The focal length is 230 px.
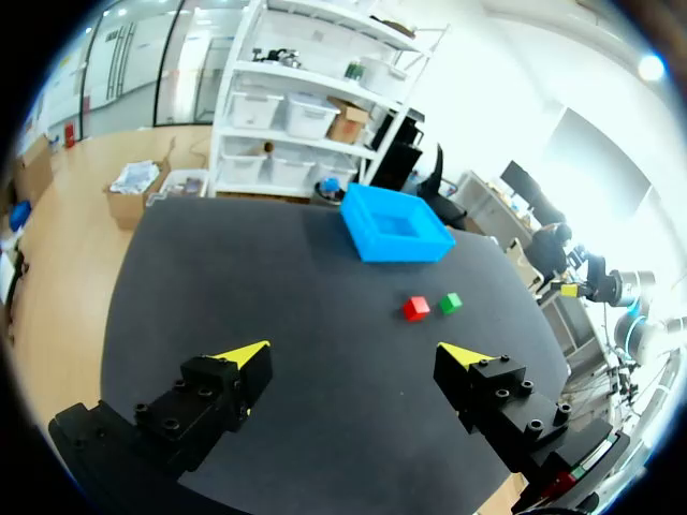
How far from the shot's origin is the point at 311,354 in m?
0.263

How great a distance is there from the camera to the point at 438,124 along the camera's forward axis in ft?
6.276

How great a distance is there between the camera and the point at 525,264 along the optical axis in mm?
1433

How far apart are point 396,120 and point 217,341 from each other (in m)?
1.580

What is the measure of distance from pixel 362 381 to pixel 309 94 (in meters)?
1.736

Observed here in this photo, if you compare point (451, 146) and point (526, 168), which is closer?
point (451, 146)

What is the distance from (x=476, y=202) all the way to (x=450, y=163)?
0.970 metres

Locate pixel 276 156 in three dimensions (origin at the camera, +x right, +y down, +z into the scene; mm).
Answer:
(-524, -729, 1366)

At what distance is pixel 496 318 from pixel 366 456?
0.468m

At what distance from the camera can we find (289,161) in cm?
135.1

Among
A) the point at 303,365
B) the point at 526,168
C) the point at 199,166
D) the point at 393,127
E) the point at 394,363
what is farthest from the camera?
the point at 526,168

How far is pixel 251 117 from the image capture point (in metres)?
0.998

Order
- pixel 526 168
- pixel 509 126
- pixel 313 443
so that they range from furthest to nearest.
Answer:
pixel 526 168 > pixel 509 126 > pixel 313 443

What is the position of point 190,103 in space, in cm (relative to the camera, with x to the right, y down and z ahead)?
(-211.5, -207.2, 180.6)

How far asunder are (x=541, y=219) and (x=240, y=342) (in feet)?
10.867

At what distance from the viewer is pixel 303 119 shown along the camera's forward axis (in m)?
1.098

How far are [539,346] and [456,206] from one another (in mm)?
1389

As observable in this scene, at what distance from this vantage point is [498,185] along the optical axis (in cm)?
270.9

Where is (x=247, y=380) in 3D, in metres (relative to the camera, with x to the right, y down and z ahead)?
(-0.044, 0.049, 0.077)

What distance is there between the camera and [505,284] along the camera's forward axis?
25.00 inches

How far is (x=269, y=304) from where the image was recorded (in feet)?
0.935

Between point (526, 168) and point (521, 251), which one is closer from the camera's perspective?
point (521, 251)

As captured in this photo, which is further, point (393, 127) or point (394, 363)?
point (393, 127)
